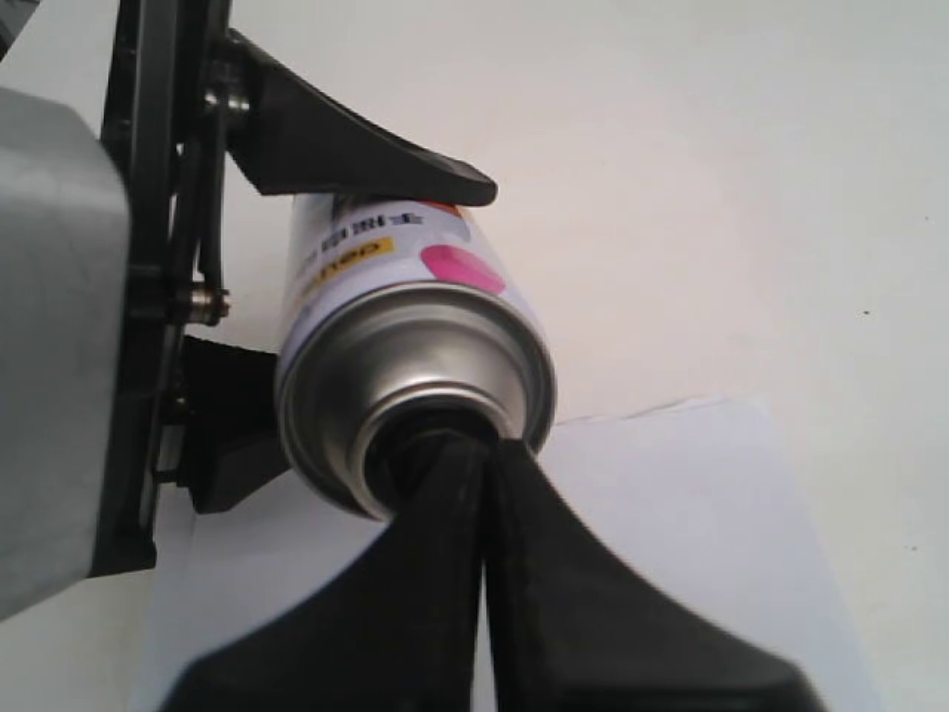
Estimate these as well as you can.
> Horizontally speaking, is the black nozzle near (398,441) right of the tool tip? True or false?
False
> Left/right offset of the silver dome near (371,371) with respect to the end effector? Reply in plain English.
The left-right offset of the silver dome near (371,371) with respect to the end effector is 20 mm to the left.
